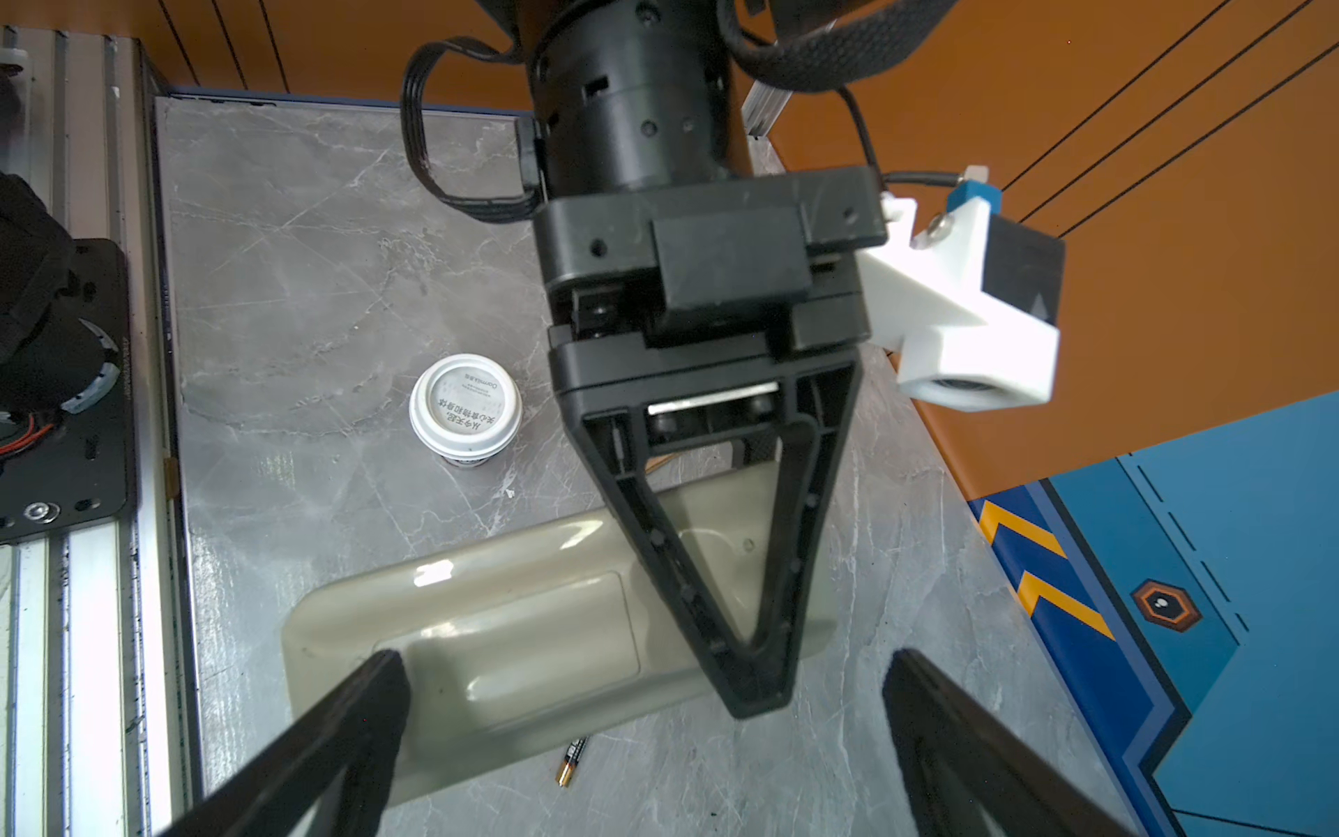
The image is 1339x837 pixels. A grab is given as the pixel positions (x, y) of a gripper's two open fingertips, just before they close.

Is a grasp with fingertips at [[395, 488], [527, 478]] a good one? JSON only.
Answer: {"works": false, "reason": "slips"}

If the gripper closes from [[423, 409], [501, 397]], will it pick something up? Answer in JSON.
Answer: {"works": false, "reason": "too_narrow"}

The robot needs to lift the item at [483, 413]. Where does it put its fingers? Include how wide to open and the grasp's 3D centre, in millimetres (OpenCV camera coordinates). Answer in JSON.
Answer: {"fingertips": [[395, 418], [529, 423]], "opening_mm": 90, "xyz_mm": [-136, 10, 342]}

